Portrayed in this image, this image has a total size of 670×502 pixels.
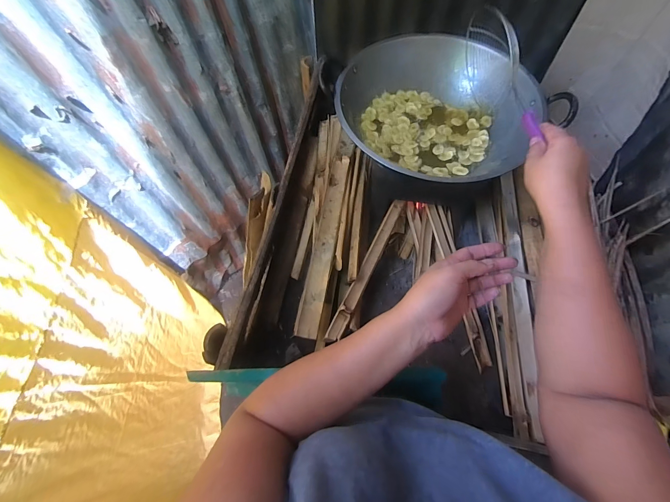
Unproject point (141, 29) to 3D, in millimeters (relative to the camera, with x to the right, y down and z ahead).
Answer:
(-383, -439, 608)

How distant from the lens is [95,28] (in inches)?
22.22

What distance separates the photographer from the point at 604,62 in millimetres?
769

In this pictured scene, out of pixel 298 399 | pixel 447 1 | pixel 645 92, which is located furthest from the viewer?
pixel 447 1

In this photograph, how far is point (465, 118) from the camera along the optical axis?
2.254 feet

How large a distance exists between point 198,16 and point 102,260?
0.631 m

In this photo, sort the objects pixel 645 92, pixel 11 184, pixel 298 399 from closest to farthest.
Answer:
pixel 298 399 < pixel 11 184 < pixel 645 92

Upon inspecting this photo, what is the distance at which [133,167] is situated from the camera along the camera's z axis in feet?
2.556

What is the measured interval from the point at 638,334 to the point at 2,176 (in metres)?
1.259

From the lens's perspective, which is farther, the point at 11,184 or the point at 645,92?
the point at 645,92

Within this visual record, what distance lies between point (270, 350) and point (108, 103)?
0.627 m

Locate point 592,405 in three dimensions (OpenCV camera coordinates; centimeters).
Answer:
(27.1, 16.2, 32.2)

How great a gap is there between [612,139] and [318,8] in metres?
0.845

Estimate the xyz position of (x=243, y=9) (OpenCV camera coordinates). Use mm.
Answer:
(-229, -604, 768)

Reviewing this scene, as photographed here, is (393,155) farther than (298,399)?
Yes

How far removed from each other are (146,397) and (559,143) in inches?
49.30

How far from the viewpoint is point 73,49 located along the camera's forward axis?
559mm

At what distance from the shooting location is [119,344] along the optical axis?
0.886 metres

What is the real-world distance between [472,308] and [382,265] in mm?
225

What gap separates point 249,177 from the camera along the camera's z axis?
1.141 meters

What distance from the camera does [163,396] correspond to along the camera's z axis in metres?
1.089

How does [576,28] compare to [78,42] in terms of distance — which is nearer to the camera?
[78,42]

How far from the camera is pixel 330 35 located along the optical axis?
0.906 metres
